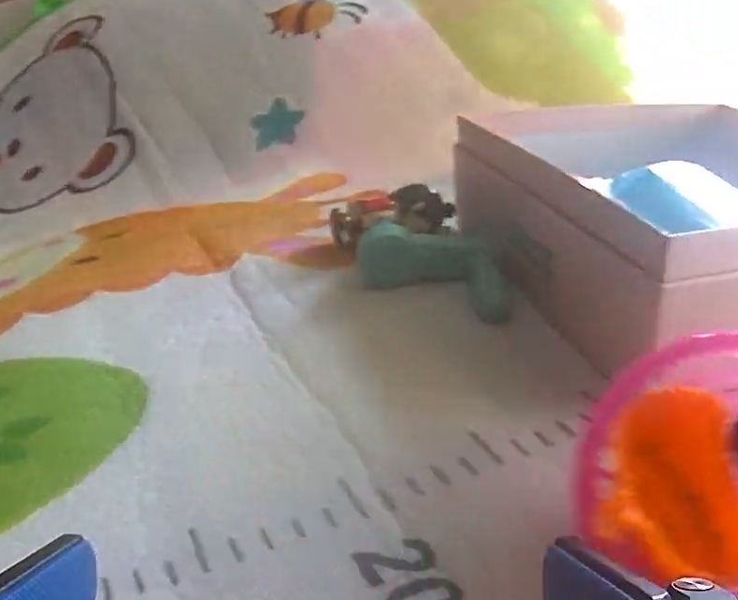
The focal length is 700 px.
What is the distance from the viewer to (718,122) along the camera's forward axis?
415mm

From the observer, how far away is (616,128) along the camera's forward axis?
15.90 inches

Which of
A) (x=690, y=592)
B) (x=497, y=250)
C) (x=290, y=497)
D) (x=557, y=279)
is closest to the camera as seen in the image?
(x=690, y=592)

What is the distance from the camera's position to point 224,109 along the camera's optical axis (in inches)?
22.61

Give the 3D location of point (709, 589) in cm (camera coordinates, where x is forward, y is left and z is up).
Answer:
(9.1, -5.2, -4.2)

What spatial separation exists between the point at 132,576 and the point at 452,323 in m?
0.178

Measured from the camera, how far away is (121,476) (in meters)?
0.227

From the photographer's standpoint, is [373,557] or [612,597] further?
[373,557]

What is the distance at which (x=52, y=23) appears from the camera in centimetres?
65.3

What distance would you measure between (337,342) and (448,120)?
29.6 centimetres

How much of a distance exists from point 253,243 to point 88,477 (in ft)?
0.678

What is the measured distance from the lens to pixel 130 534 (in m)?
0.201

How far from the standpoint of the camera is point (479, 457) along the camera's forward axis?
0.227 m

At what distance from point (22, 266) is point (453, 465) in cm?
33.8

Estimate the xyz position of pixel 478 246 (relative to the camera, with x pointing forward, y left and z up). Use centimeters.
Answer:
(34.0, -5.3, 2.6)

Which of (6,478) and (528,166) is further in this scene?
(528,166)

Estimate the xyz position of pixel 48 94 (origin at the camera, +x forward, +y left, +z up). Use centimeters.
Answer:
(62.4, 31.1, 21.0)

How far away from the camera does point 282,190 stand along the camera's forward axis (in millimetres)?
523

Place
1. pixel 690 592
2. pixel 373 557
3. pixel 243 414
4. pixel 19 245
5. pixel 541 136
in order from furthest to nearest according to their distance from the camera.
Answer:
pixel 19 245, pixel 541 136, pixel 243 414, pixel 373 557, pixel 690 592

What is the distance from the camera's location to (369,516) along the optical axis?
0.674 feet

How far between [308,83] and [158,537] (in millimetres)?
440

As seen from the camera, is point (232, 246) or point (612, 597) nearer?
point (612, 597)

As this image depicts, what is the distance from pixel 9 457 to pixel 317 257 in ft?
0.646
